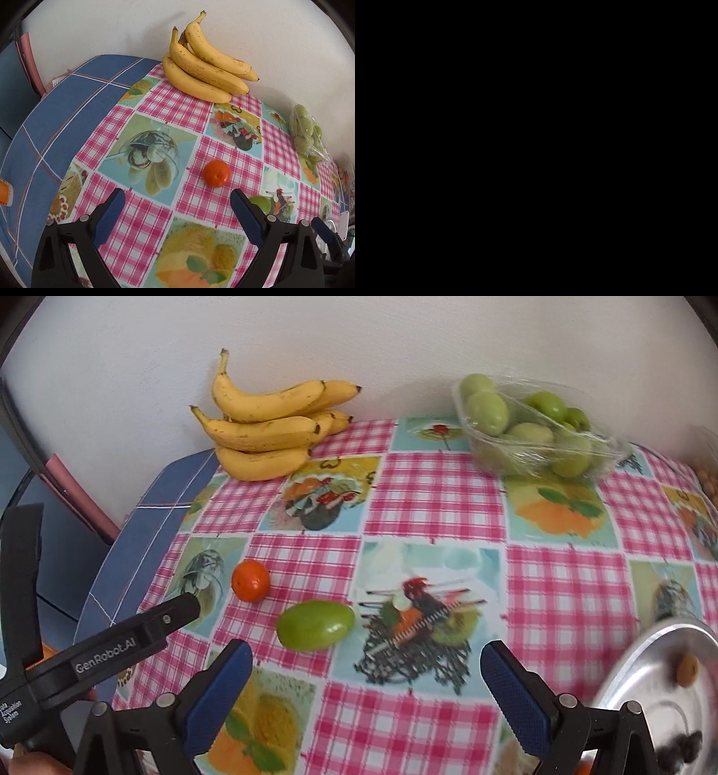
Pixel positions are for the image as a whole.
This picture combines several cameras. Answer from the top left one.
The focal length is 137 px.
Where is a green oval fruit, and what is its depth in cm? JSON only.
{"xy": [261, 203], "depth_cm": 14.8}
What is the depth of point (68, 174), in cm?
16.1
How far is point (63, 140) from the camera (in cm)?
18.5
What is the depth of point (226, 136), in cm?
22.5
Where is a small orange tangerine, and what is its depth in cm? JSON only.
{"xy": [216, 173], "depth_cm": 16.3}
